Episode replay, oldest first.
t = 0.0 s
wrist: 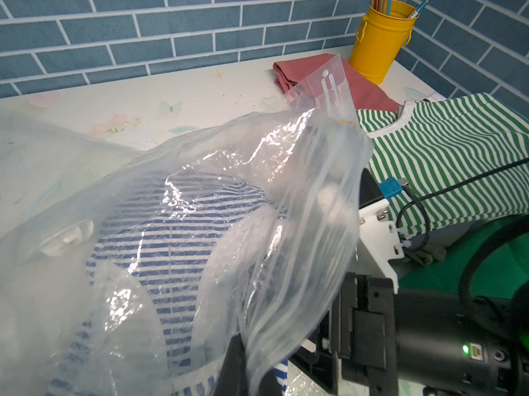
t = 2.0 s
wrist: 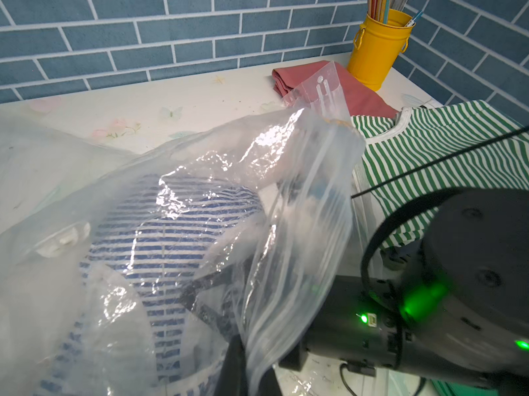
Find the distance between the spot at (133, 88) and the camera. 42.6 cm.
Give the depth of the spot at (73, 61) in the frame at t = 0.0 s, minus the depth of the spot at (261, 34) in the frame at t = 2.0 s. -13.7 cm.
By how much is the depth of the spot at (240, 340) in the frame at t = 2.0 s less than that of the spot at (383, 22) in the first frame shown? 37.1 cm.
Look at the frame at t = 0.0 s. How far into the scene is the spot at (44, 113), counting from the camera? 35.0 cm.
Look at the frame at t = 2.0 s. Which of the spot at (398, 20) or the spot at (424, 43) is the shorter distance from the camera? The spot at (398, 20).
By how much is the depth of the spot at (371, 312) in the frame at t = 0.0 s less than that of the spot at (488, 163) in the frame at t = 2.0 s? 19.3 cm.
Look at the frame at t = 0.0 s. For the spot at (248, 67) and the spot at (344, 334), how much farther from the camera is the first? 37.4 cm.
